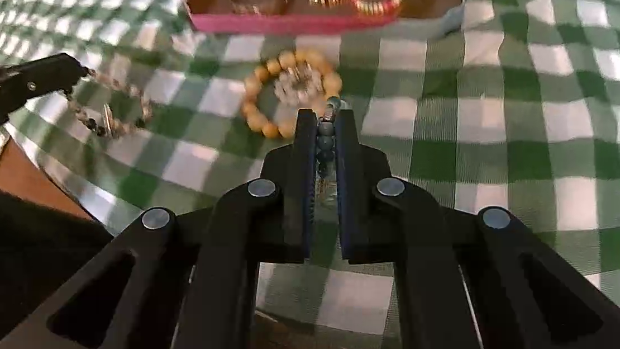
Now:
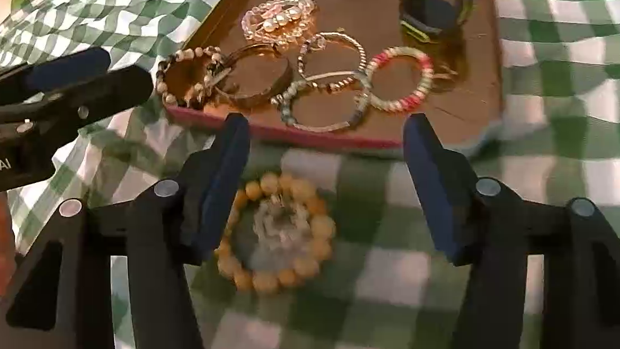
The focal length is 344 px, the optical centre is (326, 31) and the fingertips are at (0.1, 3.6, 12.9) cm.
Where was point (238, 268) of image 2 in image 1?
[265, 122]
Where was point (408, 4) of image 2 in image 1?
out of view
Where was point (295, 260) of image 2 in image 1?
[312, 106]
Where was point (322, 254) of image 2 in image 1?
[333, 100]
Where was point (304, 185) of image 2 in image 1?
[314, 54]
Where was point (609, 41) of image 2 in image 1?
out of view
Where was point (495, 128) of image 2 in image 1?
[457, 14]
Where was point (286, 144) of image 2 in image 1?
[297, 31]
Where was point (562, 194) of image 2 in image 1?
[511, 60]
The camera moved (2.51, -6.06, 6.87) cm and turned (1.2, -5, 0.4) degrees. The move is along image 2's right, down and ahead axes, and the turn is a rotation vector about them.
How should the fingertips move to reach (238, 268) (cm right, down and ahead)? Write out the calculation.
Same point in image 1: (265, 122)
Lens distortion: too large to triangulate
Estimated depth ≈ 14.1 cm
Right of the camera ≈ -4.5 cm
Down from the camera ≈ 12.1 cm
Offset = (right, down, depth) - fingertips = (-4.5, 12.1, 14.1) - (0.1, 3.6, 12.9) = (-4.6, 8.5, 1.2) cm
Between the fingers? no
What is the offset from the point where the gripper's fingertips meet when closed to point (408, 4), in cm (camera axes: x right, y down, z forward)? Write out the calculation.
Same point in image 1: out of view, so can't triangulate
Estimated depth ≈ 26.5 cm
Right of the camera ≈ 6.5 cm
Down from the camera ≈ -2.1 cm
Offset = (right, down, depth) - fingertips = (6.5, -2.1, 26.5) - (0.1, 3.6, 12.9) = (6.4, -5.7, 13.6) cm
Between the fingers? no
